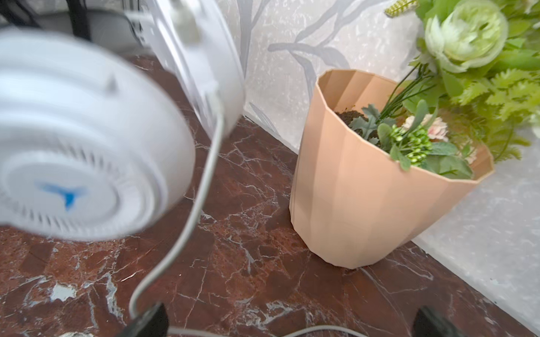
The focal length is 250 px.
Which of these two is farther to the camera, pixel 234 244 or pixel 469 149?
pixel 234 244

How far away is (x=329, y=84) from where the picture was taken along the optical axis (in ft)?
1.047

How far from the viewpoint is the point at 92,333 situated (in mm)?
229

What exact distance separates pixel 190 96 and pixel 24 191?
0.268ft

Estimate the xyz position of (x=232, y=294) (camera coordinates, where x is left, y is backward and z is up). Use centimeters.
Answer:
(4.0, -27.7, -12.9)

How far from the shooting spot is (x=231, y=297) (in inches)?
10.79

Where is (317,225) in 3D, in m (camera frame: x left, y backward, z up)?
(-0.057, -0.293, -0.064)

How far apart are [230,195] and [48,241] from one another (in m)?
0.201

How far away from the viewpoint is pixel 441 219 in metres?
0.394

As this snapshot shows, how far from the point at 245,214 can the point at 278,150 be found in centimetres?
16.4

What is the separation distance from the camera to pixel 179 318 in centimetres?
25.0

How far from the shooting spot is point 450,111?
24.0cm

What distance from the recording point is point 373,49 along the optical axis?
377 millimetres

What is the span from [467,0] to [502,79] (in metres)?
0.063

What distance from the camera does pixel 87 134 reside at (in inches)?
3.86

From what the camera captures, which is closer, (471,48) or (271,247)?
(471,48)

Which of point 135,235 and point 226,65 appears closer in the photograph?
point 226,65

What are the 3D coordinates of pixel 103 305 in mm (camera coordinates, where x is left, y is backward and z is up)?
(155, -245, -120)

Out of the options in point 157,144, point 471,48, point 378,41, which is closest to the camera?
point 157,144

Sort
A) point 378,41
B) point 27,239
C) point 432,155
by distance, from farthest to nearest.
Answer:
point 378,41, point 27,239, point 432,155

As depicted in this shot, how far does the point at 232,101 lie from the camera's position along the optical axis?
0.486ft

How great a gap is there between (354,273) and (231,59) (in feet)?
0.975

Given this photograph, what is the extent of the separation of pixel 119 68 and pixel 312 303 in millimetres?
282
